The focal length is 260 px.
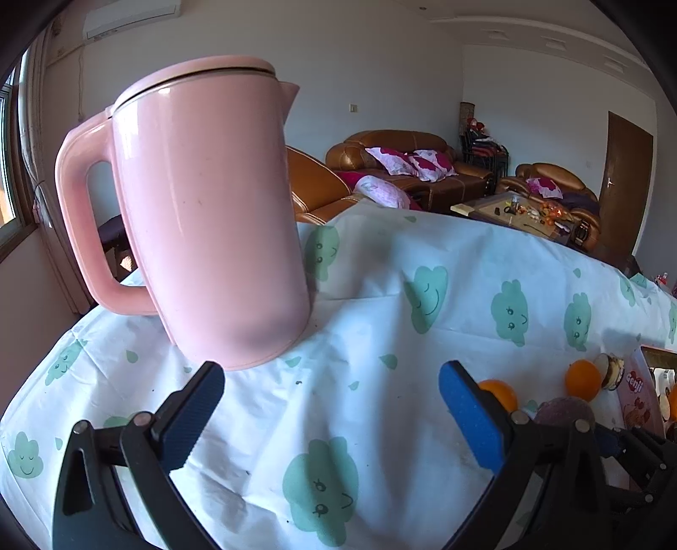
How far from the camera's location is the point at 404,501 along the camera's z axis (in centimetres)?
10.5

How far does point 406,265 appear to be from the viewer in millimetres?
233

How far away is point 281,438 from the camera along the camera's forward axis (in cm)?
13.6

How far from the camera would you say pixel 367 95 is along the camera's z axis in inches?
88.21

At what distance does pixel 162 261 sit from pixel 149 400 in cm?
11.5

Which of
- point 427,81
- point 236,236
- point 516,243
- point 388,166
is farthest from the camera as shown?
point 427,81

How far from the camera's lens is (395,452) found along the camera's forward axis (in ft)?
0.417

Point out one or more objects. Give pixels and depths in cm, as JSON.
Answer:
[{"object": "pink jug", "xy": [203, 212], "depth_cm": 13.3}]

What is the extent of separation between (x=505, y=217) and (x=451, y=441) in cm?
171.6

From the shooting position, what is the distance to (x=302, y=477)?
11.0 cm

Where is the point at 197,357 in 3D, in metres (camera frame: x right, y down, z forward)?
(-0.109, 0.056, 0.187)

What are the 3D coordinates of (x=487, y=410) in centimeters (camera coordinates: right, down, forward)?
(5.2, 4.0, 6.8)

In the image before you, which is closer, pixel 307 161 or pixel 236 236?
pixel 236 236

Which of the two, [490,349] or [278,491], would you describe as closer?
[278,491]

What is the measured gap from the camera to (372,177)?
1.247 m

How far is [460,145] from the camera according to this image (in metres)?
3.397

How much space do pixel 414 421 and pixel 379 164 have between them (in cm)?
236.7

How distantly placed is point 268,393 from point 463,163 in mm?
3663
